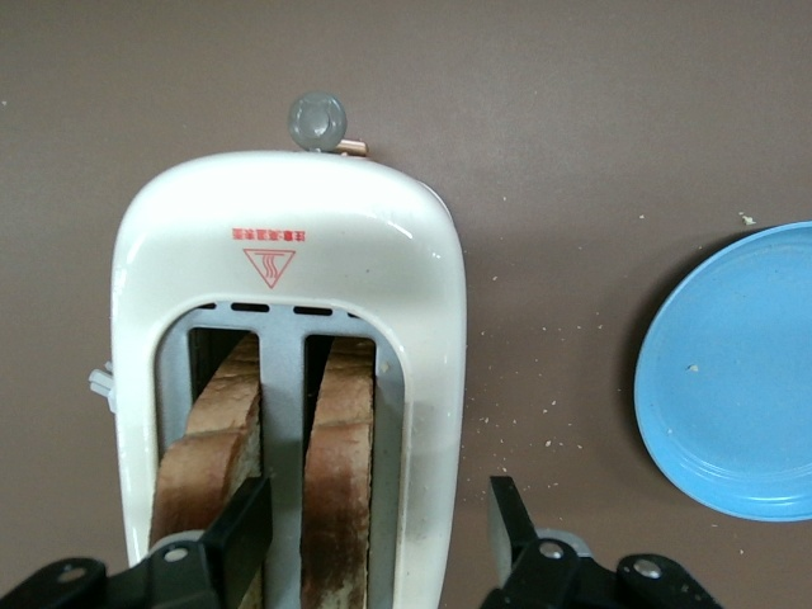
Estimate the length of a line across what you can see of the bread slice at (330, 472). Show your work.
Actual size ≈ 1.8 cm
Edges: (305, 472), (370, 474)
Size in the image = √((370 - 305)² + (474 - 472)²) = 65 px
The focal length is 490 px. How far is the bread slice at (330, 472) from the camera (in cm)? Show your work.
Depth = focal length × actual size / size in the image = 490 × 1.8 / 65 = 13.6 cm
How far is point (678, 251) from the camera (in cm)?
31.5
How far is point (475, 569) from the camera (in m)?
0.370
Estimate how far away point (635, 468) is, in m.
0.348
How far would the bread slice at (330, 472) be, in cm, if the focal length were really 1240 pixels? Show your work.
Depth = focal length × actual size / size in the image = 1240 × 1.8 / 65 = 34.3 cm
